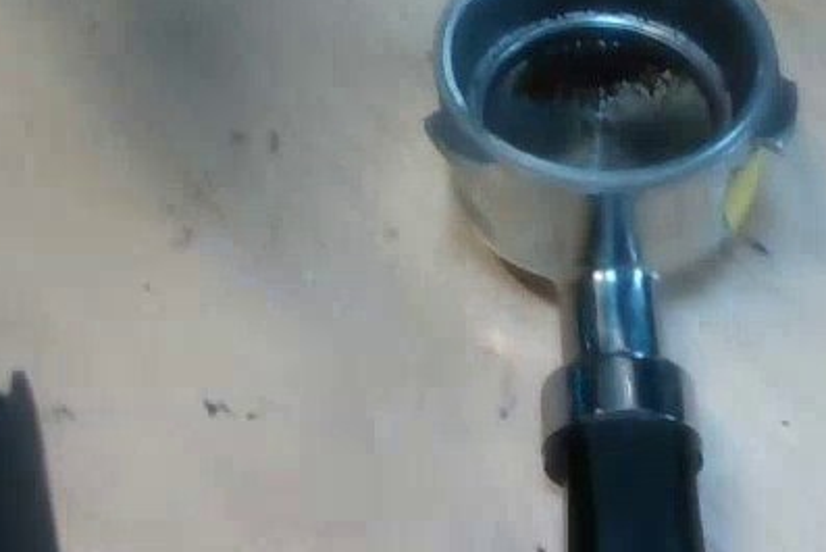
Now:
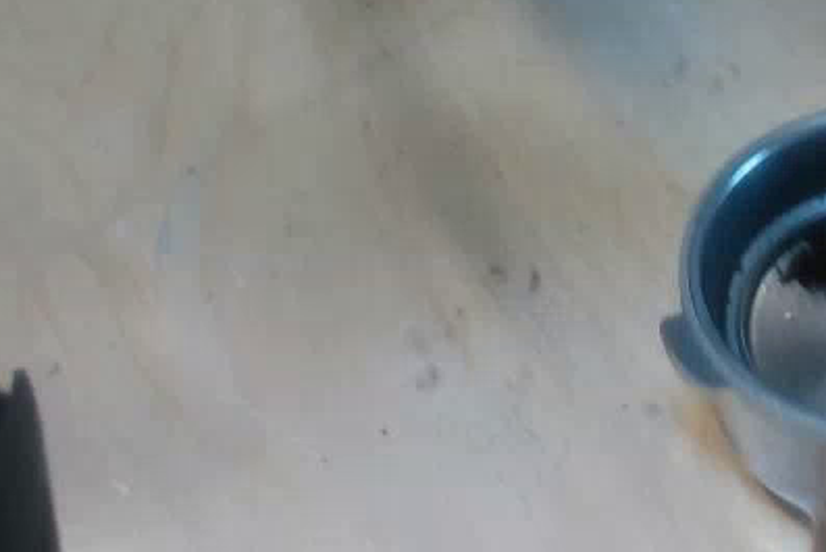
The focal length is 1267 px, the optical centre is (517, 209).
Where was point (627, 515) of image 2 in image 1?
[379, 321]
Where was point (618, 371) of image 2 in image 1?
[359, 206]
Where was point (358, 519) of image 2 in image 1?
[131, 363]
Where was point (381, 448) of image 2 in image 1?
[146, 300]
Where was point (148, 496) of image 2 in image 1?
out of view
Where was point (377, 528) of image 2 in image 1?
[150, 367]
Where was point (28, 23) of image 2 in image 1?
out of view
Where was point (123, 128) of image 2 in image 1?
out of view
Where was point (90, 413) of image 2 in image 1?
out of view
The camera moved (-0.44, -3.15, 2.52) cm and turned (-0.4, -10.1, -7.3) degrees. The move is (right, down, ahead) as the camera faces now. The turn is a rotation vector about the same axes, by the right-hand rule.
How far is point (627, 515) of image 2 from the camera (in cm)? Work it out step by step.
In image 1: (379, 321)
Lens distortion: small
With the camera's turn undone = (379, 321) rotated by (0.4, 10.1, 7.3) degrees = (590, 307)
Shift in y = 307 − 515 = -208 px
Pixels from centre = 307 − 209 = 98 px
Depth = (focal length × move down − pixels from centre × move ahead) ÷ shift = (1267 × (-3.15) − 98 × 2.52) ÷ (-208) = (-3991.05 − 246.96) ÷ (-208) = -4238.01 ÷ (-208) = 20.4 cm
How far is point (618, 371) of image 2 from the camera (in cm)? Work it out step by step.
In image 1: (359, 206)
Lens distortion: small
With the camera's turn undone = (359, 206) rotated by (0.4, 10.1, 7.3) degrees = (585, 191)
Shift in y = 191 − 371 = -180 px
Pixels from centre = 191 − 209 = -18 px
Depth = (focal length × move down − pixels from centre × move ahead) ÷ shift = (1267 × (-3.15) − (-18) × 2.52) ÷ (-180) = (-3991.05 − (-45.36)) ÷ (-180) = -3945.69 ÷ (-180) = 21.9 cm
